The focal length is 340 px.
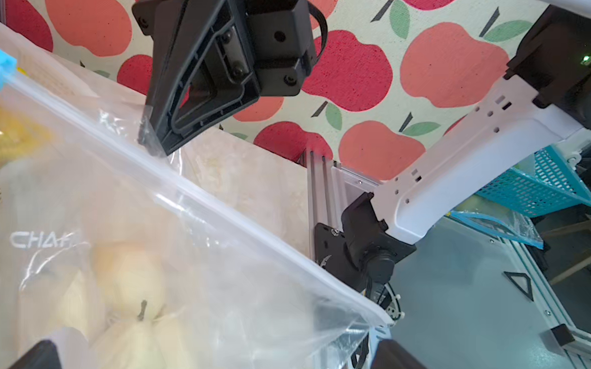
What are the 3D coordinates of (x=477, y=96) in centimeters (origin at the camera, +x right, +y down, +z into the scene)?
(33.1, -15.9, 72.3)

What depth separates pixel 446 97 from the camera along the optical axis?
0.722 meters

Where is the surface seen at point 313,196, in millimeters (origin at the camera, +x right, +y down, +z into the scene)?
(29, 20, 690)

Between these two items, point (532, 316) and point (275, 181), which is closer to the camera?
point (275, 181)

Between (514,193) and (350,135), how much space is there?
0.389 m

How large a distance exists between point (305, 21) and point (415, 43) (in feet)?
1.782

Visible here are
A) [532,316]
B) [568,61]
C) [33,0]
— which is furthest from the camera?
[532,316]

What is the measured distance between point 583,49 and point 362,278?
1.027ft

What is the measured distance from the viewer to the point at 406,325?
590 mm

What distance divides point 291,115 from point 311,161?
0.344ft

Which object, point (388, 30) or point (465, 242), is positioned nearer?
point (388, 30)

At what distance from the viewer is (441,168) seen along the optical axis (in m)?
0.412

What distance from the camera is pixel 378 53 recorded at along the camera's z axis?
0.663 metres

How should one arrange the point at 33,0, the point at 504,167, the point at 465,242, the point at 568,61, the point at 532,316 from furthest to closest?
the point at 465,242
the point at 532,316
the point at 33,0
the point at 504,167
the point at 568,61

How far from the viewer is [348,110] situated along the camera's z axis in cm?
73.5

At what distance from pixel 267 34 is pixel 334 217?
20.83 inches

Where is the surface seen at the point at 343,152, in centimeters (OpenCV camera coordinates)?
(9.8, -7.0, 80.0)

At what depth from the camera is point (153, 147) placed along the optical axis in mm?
142

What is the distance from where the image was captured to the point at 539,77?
36.1 cm

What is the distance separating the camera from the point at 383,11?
0.616 m

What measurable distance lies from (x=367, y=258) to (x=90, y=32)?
0.655 metres

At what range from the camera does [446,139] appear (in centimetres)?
42.3
